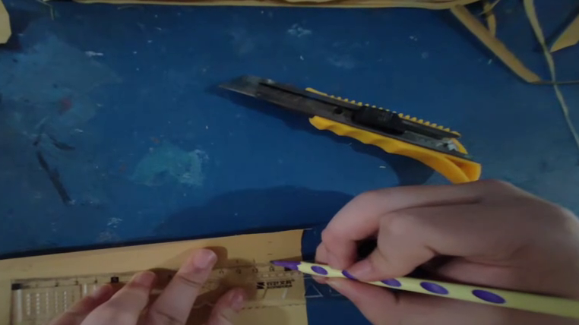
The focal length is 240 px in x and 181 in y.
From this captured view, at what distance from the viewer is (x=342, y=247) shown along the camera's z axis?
11.7 cm

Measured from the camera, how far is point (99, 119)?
123 mm

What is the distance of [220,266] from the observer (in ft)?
0.411

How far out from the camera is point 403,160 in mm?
191

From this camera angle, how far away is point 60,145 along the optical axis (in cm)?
11.1

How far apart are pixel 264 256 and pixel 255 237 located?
0.016 meters

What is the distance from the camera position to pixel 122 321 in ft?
0.211

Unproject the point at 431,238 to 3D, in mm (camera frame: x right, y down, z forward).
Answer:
(47, 35, 96)

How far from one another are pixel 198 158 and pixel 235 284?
0.102 metres

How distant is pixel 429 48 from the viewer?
219 millimetres

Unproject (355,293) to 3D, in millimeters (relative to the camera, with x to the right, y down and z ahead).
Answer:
(31, 80, 113)

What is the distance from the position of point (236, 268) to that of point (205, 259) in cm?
2.3

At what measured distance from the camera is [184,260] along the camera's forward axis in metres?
0.118

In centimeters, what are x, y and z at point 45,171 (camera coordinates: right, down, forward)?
(-13.3, 0.4, 10.4)

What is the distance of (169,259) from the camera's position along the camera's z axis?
0.375ft

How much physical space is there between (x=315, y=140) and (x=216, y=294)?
139mm

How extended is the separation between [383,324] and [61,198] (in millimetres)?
178
